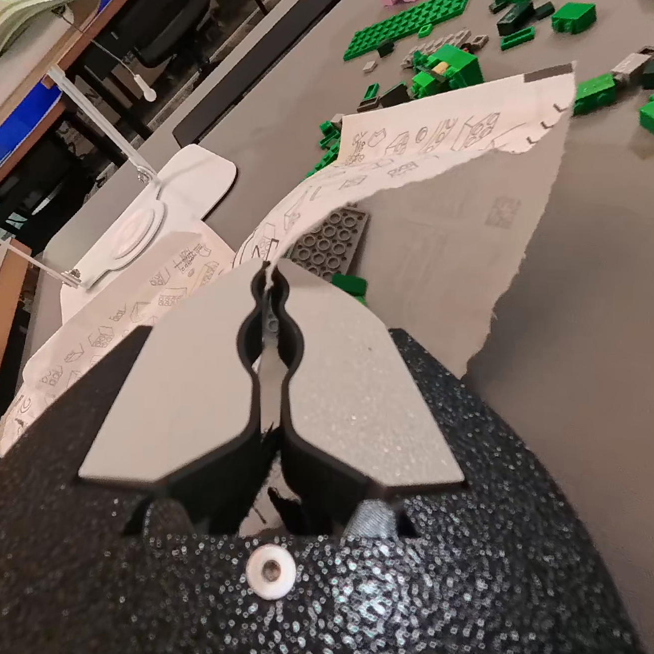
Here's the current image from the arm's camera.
Input: Determine whether the worktop at (644,331) is located at a distance greater than 80 millimetres from the camera. True or false?
Output: True.
Input: Which of these two is further from the camera: pixel (91,150), the torn paper bag at (436,185)?
Output: Farther: pixel (91,150)
Input: is pixel (197,312) further away than 200 millimetres from cam
True or false?
Output: False.
Input: So how far away from us is pixel (62,338) in this picture, in millimetres? Roughly is fine.
Output: 285 millimetres or so.
Input: As seen in the photo, which lies farther from the camera: pixel (10,462) or pixel (618,534)?
Output: Pixel (618,534), it's more distant.
Input: Estimate how far from the lens pixel (549,443) is. Use millimetres. Roughly is fine.
Output: It's roughly 138 millimetres from the lens.
Input: The torn paper bag at (436,185) is how far from the worktop at (644,331), in millimetres? Roughly is fine.
Output: About 77 millimetres.
Input: So how far is pixel (62,338) from pixel (27,29), in millimetres? Roughly is fine.
Output: It's about 228 millimetres.
